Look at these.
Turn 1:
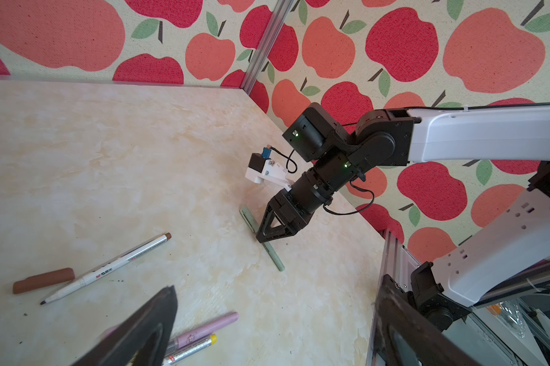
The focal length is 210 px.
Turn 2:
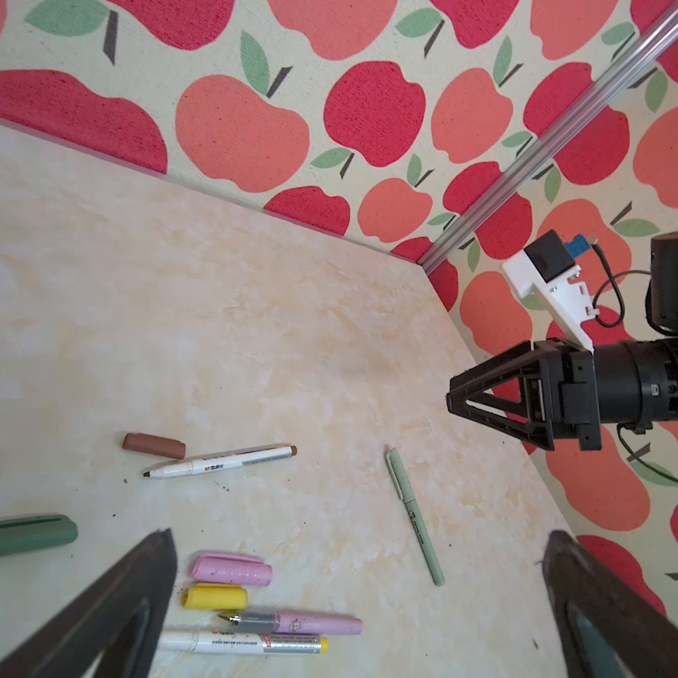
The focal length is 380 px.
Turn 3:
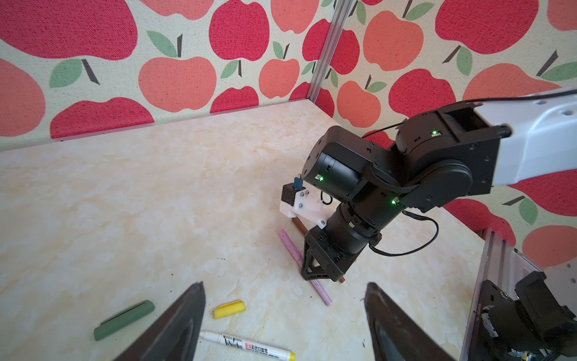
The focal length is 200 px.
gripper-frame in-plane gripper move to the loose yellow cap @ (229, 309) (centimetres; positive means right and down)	-7.4, +19.0
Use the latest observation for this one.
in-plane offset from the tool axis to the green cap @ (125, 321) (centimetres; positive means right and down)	-18.9, +16.6
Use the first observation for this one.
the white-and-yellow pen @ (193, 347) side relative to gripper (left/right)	left
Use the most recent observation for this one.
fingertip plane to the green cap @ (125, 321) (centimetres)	8.5
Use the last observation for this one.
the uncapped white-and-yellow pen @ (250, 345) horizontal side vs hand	left
